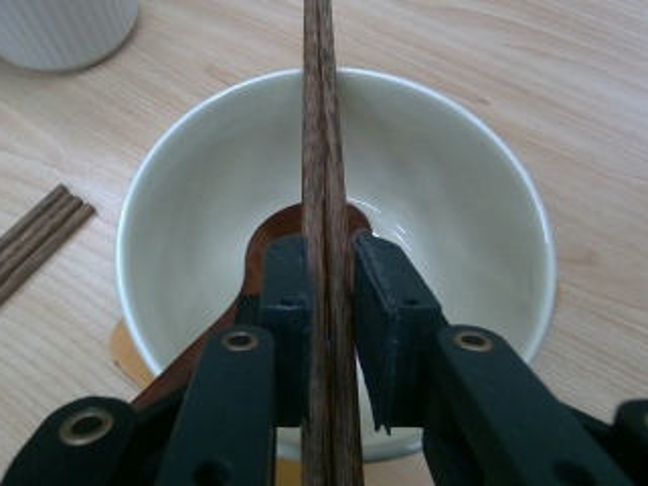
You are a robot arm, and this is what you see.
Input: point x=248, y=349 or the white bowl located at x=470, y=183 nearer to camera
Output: point x=248, y=349
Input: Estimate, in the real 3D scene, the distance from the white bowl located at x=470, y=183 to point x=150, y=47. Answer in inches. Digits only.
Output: 7.8
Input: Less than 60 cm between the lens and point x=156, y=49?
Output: Yep.
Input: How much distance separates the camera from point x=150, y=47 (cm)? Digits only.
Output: 24.4
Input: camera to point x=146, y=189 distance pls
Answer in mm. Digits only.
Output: 127
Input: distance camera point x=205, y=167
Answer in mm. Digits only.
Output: 148
